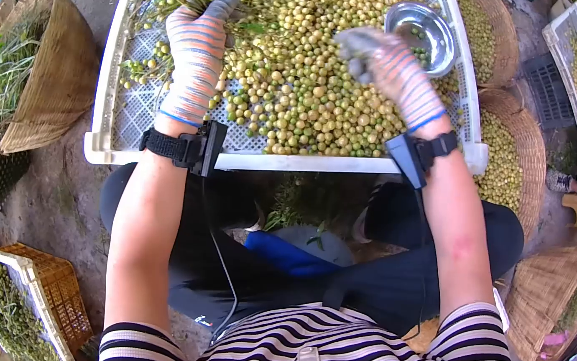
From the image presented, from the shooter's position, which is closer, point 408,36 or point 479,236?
point 479,236

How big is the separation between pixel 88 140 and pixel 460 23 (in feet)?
2.813

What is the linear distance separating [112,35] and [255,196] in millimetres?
549

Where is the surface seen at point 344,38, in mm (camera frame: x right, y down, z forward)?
(80, -196, 314)

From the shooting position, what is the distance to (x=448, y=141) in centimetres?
27.2

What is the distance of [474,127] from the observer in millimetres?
434

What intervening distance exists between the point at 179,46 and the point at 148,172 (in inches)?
5.06

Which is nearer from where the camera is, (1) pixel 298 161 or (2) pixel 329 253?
(1) pixel 298 161

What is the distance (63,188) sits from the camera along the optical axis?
727 mm

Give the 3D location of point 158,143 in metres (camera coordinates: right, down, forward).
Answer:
(-0.128, -0.035, 0.229)

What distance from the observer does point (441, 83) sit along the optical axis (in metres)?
0.455

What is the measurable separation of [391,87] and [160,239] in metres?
0.324

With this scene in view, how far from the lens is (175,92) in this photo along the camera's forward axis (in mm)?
223

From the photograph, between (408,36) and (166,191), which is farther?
(408,36)

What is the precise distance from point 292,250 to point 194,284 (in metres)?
0.246

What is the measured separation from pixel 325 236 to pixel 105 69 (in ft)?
2.060

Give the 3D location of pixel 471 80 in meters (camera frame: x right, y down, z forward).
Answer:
(0.405, -0.208, 0.427)

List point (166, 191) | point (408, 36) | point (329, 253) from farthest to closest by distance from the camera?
point (329, 253) → point (408, 36) → point (166, 191)

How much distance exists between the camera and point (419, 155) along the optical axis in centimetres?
27.5

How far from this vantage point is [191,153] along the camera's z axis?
0.819ft

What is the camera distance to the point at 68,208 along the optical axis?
2.349ft

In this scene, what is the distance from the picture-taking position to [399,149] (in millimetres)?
285

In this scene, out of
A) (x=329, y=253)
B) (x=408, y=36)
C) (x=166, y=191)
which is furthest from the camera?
(x=329, y=253)
